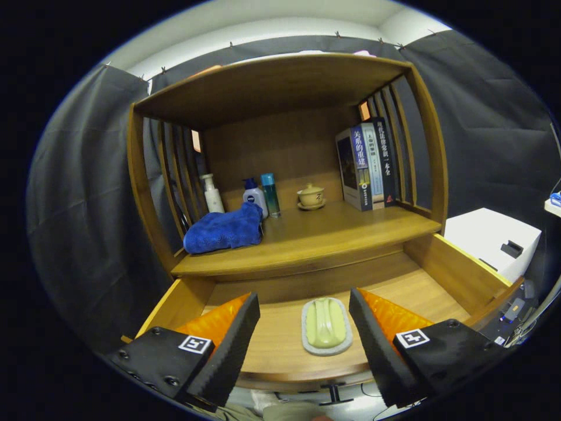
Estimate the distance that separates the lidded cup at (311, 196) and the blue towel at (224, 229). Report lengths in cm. ~29 cm.
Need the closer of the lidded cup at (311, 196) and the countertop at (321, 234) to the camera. The countertop.
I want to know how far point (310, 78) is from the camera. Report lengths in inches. ~12 in.
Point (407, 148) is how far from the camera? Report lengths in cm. ~34 cm.
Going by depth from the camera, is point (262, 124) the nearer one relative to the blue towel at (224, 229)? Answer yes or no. No.
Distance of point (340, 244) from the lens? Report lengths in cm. ~32 cm.
